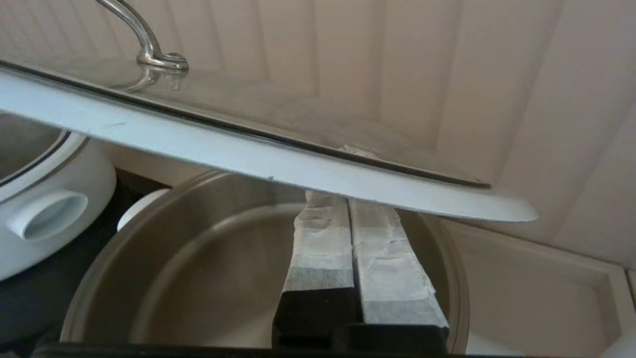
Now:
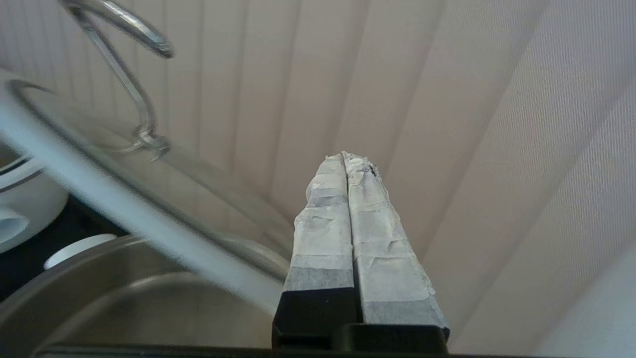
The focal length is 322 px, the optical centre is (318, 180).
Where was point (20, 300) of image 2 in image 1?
[112, 256]
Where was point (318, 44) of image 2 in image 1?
out of view
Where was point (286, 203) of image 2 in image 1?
[343, 103]
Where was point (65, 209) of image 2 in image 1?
[117, 183]
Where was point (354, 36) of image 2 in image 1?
out of view
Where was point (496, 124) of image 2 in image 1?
out of view
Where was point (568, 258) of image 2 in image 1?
out of view
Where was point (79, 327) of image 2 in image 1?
[175, 277]
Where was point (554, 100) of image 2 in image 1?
out of view
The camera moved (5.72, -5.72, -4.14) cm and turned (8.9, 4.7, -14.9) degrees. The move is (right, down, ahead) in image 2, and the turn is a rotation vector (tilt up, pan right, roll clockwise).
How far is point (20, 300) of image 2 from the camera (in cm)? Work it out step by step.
Match in image 1: (112, 256)
Lens distortion: small
Corrected for the turn = (112, 256) rotated by (-8.9, -4.7, 14.9) degrees = (43, 251)
Parallax in y = 251 − 300 = -49 px
Pixels from centre = 251 − 180 = 71 px
Depth = (focal length × move down − pixels from centre × move ahead) ÷ parallax = (322 × (-5.72) − 71 × (-4.14)) ÷ (-49) = (-1841.84 − (-293.94)) ÷ (-49) = -1547.9 ÷ (-49) = 31.6 cm
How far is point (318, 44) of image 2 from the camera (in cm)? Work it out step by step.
Match in image 1: out of view, so can't triangulate
Depth ≈ 33.5 cm
